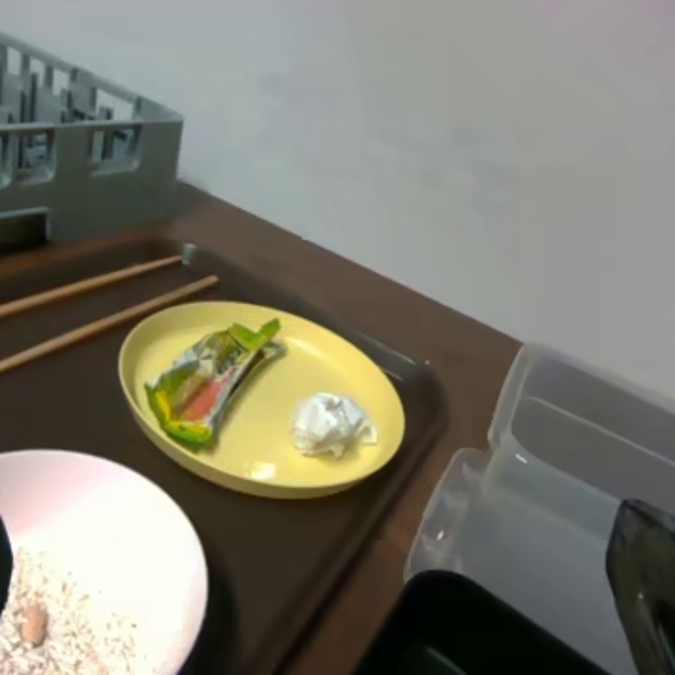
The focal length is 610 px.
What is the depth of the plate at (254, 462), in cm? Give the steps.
True span ≈ 18.2 cm
Edges: (121, 355), (399, 447)
Span in the image = √((399 - 121)² + (447 - 355)²) = 293 px
Distance from the camera = focal length · true span / span in the image = 610 · 18.2 / 293 = 37.9 cm
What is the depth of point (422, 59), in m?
0.561
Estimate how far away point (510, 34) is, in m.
0.522
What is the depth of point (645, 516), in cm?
8.7
